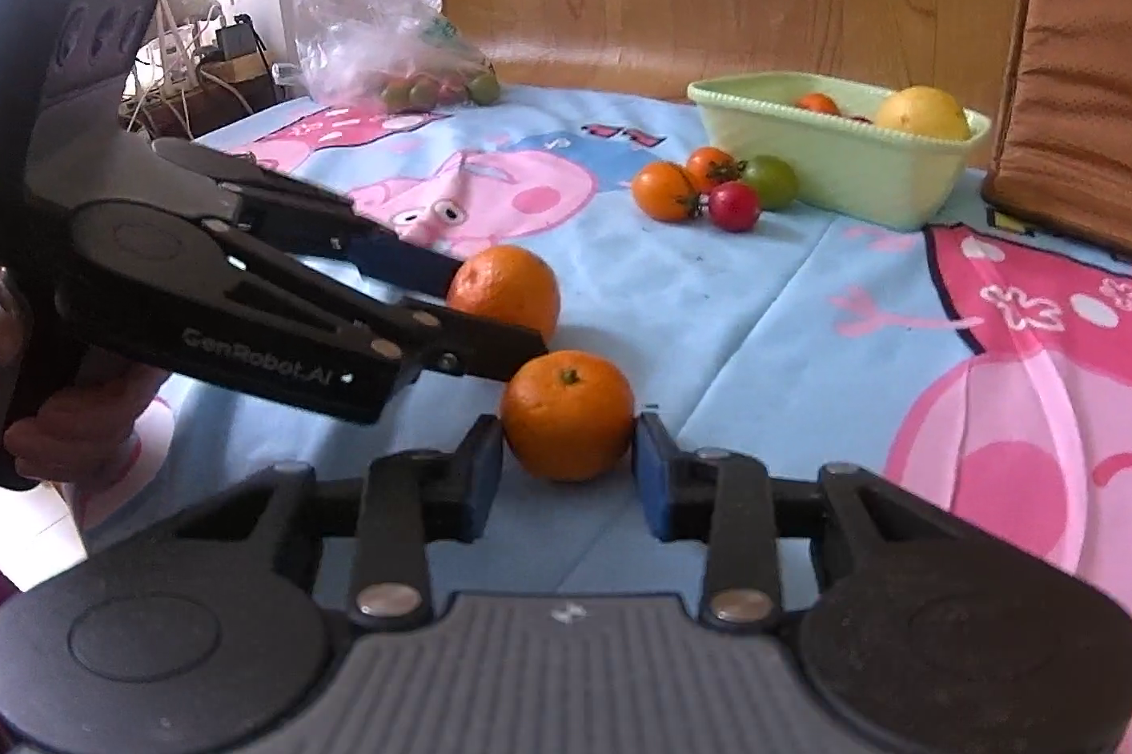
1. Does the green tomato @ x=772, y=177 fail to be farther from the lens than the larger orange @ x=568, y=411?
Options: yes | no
no
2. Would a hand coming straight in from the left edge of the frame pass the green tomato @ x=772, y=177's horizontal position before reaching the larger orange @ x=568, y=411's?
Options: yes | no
no
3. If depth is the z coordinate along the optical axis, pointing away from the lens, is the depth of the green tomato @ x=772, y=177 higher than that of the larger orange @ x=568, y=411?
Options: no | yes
yes
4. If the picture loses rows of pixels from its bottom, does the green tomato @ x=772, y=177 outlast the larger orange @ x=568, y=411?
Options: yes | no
yes
